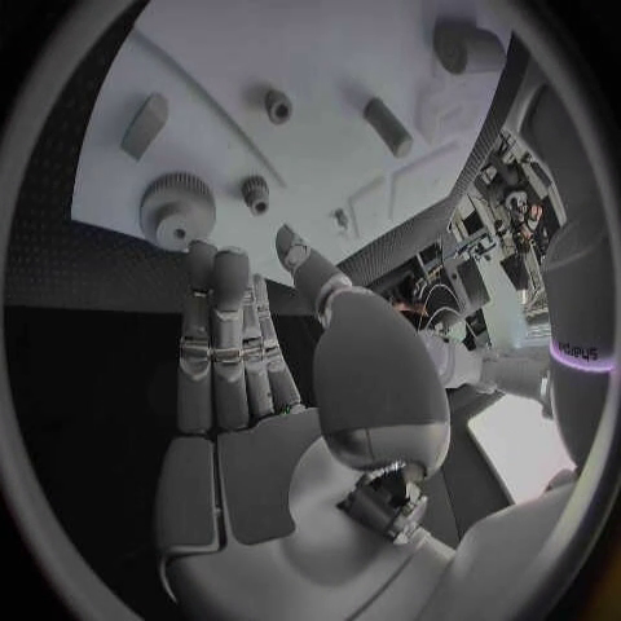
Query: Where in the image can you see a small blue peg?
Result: I don't see a small blue peg.
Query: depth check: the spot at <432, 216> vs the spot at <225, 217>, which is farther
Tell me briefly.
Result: The spot at <432, 216> is deeper.
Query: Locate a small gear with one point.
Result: <255, 193>
